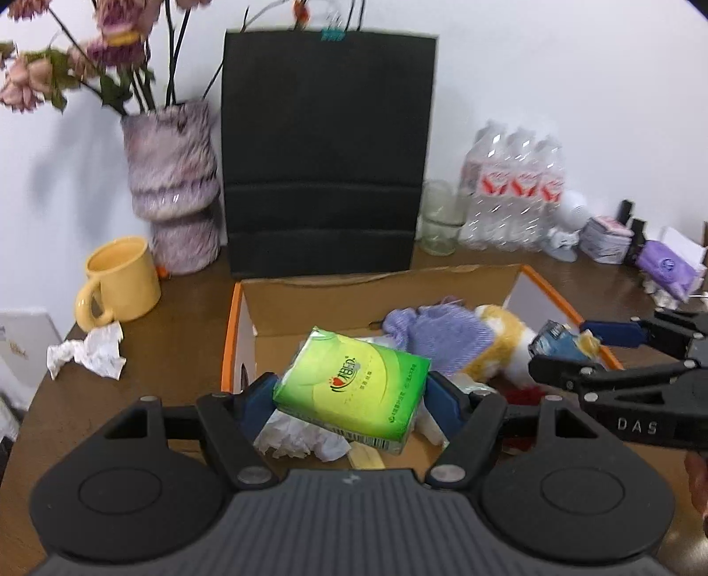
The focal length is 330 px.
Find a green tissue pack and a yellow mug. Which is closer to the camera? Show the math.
Green tissue pack: at (362, 391), depth ~ 13.9 cm
Yellow mug: at (124, 285), depth ~ 33.1 cm
Comparison: 13.9 < 33.1
Closer to the camera: green tissue pack
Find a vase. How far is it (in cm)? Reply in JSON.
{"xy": [173, 180], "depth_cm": 35.2}
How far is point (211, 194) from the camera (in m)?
0.407
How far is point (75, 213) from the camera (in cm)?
45.5
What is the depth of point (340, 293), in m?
0.339
